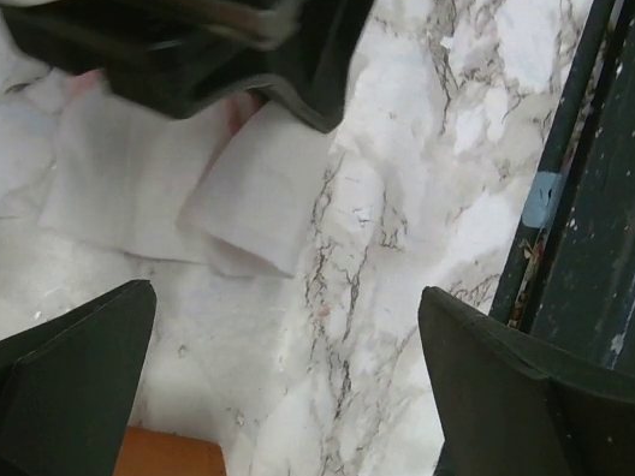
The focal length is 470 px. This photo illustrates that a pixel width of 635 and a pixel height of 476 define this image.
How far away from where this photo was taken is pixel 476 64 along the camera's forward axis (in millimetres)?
237

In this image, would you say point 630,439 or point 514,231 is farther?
point 514,231

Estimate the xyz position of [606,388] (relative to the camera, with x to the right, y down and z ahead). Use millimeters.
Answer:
(44, 23, 72)

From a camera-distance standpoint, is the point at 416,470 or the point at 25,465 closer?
the point at 25,465

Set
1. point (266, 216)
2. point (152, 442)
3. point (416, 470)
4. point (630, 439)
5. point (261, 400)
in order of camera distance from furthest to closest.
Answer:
1. point (416, 470)
2. point (261, 400)
3. point (152, 442)
4. point (266, 216)
5. point (630, 439)

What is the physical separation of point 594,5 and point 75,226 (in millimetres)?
282

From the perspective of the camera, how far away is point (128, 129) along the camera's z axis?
19.3cm

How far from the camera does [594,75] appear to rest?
0.260 metres

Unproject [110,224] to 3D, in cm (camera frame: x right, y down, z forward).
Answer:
(-8.8, -0.6, 19.6)

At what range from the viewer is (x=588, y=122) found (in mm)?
264

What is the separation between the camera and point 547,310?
270mm

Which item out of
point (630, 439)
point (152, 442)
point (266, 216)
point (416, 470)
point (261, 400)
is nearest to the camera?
point (630, 439)

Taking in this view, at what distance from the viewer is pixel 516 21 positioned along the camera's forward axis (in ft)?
0.789

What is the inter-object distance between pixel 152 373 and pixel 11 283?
7.0 centimetres

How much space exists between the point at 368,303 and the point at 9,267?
0.525 feet

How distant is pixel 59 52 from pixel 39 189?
0.110m

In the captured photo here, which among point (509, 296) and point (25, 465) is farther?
point (509, 296)

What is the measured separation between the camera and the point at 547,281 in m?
0.268

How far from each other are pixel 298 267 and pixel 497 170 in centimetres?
11.6

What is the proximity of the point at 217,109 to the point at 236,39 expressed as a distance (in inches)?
5.02

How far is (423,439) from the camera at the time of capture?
25.3 cm

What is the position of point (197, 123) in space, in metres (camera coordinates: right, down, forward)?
(-0.052, -0.049, 0.201)

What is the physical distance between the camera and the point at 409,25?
22.4 centimetres
